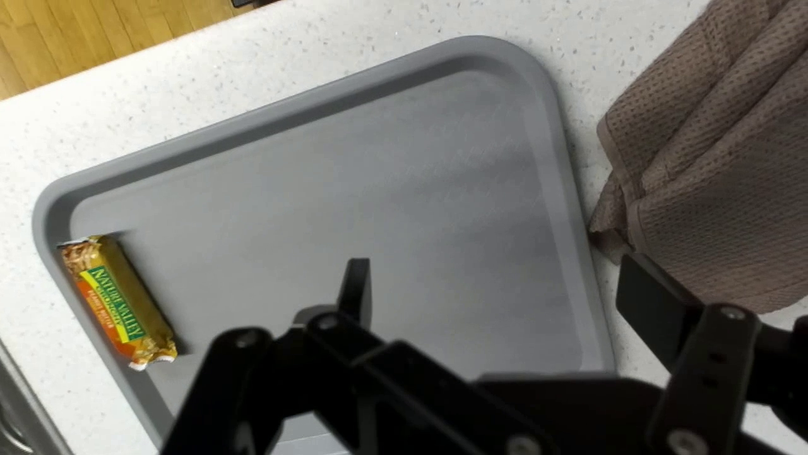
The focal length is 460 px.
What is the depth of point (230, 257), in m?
0.37
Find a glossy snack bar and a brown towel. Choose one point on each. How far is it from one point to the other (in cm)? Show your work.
Glossy snack bar: at (120, 301), depth: about 36.5 cm
Brown towel: at (719, 189), depth: about 27.6 cm
Offset in the image plane: about 42.2 cm
Depth offset = 36.5 - 27.6 = 8.9 cm
Distance = sqrt(offset in the image plane^2 + depth offset^2) = sqrt(42.2^2 + 8.9^2) = 43.1 cm
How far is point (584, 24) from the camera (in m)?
0.29
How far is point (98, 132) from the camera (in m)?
0.35
